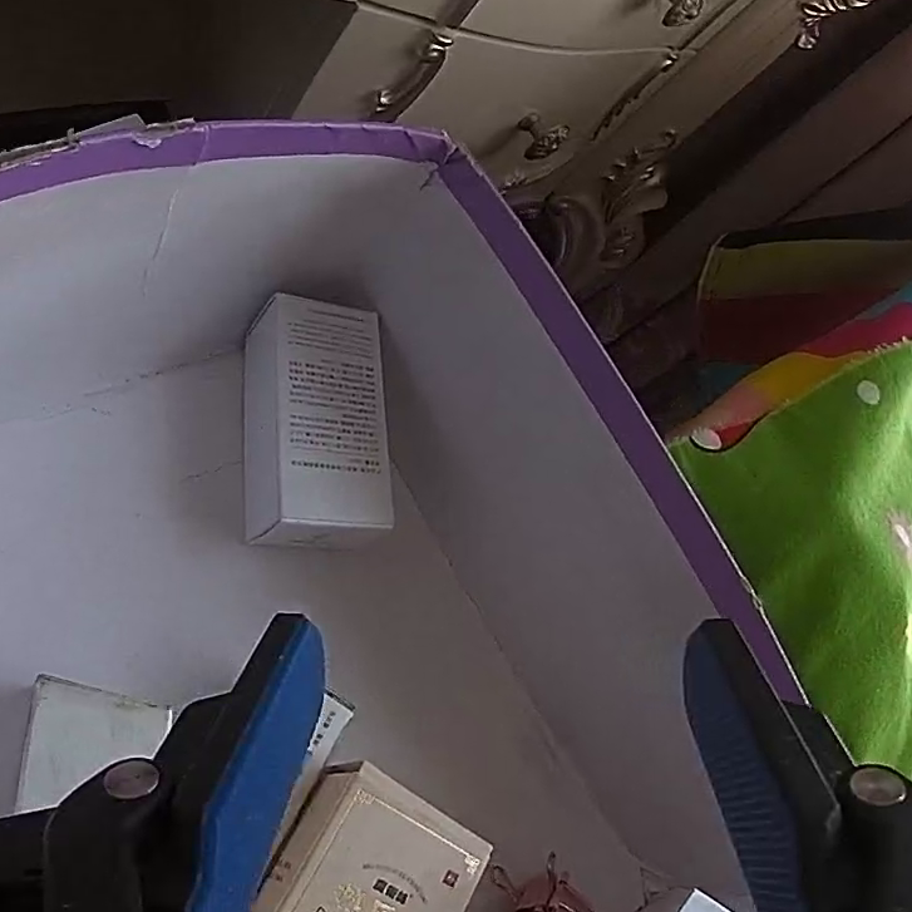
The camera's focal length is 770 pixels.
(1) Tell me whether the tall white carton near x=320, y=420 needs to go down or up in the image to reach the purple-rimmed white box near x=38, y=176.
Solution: up
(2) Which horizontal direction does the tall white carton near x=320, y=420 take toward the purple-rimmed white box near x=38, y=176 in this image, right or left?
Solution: left
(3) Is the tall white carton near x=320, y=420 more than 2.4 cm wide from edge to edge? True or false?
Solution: true
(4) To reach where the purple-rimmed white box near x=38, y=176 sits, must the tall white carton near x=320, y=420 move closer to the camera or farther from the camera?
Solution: closer
